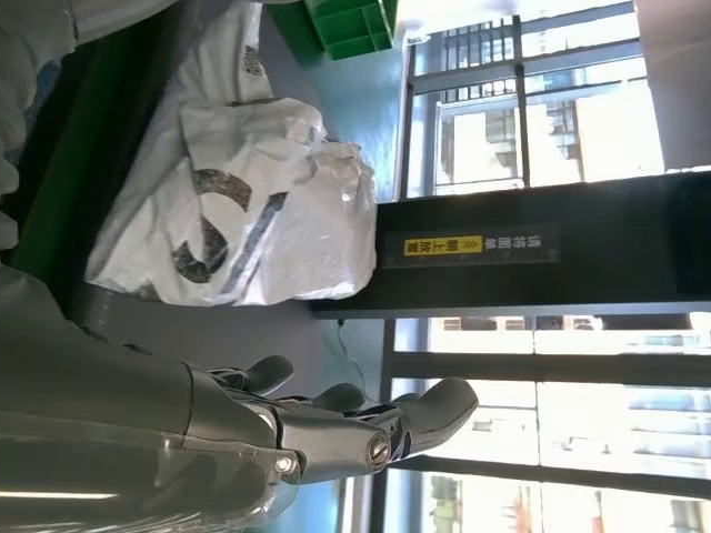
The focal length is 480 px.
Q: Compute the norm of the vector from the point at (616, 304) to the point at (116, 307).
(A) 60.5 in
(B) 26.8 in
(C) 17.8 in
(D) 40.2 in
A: (C) 17.8 in
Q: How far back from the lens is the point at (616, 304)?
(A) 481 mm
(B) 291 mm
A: (A) 481 mm
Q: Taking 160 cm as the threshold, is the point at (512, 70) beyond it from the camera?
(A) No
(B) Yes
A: (B) Yes
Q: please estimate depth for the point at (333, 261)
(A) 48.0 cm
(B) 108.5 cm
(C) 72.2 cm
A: (A) 48.0 cm
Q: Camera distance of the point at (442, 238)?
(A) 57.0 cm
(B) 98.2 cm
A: (A) 57.0 cm
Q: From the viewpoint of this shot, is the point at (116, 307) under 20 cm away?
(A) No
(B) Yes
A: (A) No
